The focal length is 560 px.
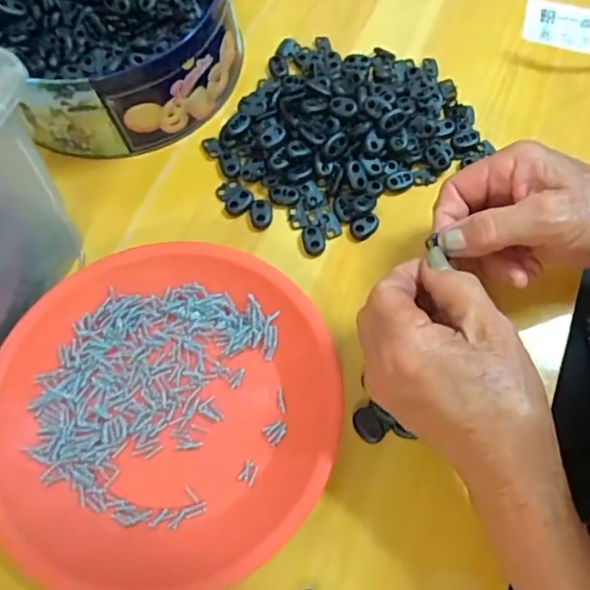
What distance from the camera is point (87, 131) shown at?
1.290 feet

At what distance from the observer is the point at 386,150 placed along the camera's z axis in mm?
388

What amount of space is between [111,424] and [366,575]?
0.168 meters

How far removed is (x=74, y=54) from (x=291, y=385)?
0.282 metres

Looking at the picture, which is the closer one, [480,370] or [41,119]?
[480,370]

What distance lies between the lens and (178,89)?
0.385 meters

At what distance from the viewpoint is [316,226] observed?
38.6 cm

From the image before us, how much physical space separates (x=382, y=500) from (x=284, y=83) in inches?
11.81

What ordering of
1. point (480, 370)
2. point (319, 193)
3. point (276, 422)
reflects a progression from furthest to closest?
point (319, 193) → point (276, 422) → point (480, 370)

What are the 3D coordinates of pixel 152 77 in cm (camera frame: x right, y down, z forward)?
(-8.9, -13.9, 36.8)

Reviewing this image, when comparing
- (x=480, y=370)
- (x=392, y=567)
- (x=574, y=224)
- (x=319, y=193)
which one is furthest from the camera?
(x=319, y=193)

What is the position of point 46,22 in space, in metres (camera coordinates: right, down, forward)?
(-0.179, -0.199, 0.431)

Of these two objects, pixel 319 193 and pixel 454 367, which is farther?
pixel 319 193

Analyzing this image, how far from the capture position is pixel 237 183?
1.319ft

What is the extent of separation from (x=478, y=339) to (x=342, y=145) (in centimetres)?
19.1

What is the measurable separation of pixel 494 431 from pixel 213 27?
312mm

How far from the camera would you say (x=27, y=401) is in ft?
1.129

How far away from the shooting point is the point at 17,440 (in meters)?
0.336

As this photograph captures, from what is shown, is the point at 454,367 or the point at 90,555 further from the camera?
the point at 90,555

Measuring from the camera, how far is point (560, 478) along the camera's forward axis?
0.233 meters

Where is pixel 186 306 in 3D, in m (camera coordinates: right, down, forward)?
(-0.066, 0.007, 0.364)

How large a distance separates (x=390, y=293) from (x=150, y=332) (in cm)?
16.3

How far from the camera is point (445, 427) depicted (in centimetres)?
24.7
